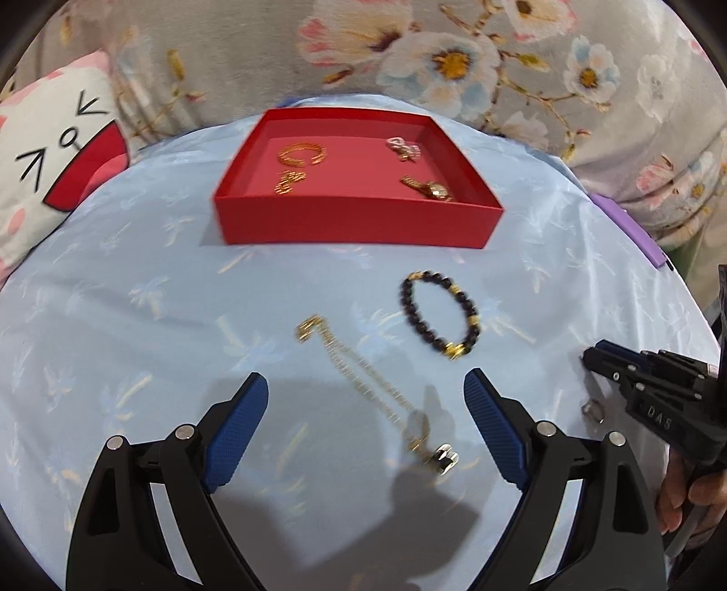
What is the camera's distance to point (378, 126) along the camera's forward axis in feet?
1.182

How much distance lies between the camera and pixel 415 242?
23.7cm

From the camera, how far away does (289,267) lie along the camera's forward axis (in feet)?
0.672

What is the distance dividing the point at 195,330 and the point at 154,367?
38mm

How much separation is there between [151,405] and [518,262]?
12.47 inches

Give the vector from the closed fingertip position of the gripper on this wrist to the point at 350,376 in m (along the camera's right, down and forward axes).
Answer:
(-0.007, 0.010, 0.020)

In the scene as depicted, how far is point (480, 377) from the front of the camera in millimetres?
101

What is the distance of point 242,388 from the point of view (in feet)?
0.304

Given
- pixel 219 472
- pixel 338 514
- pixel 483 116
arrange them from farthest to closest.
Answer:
1. pixel 483 116
2. pixel 338 514
3. pixel 219 472

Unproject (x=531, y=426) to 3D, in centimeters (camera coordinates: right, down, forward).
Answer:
(5.3, 4.1, 6.9)

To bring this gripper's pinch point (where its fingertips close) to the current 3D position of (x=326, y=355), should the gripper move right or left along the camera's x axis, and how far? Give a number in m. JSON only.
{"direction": "left", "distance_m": 0.021}

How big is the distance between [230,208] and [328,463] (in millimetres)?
185

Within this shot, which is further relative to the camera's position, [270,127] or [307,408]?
[270,127]

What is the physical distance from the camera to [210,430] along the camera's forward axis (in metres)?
0.069

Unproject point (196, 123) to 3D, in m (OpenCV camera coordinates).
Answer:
(-0.311, -0.319, 0.381)

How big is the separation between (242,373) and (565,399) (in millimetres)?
209

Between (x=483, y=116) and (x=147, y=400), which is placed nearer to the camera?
(x=147, y=400)

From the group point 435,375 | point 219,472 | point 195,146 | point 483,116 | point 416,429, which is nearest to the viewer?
point 219,472

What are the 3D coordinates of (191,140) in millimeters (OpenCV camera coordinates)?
(-290, -260, 353)

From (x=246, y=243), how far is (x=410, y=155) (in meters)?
0.247

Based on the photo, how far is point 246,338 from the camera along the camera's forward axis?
158 millimetres

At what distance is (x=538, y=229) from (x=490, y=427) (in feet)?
1.002

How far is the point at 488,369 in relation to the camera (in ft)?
0.527

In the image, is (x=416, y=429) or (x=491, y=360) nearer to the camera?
(x=416, y=429)

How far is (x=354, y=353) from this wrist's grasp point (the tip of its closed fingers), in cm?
3.1

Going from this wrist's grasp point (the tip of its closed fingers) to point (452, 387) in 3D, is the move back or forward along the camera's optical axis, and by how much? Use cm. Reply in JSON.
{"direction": "forward", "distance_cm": 2.1}

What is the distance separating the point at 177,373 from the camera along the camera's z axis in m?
0.134
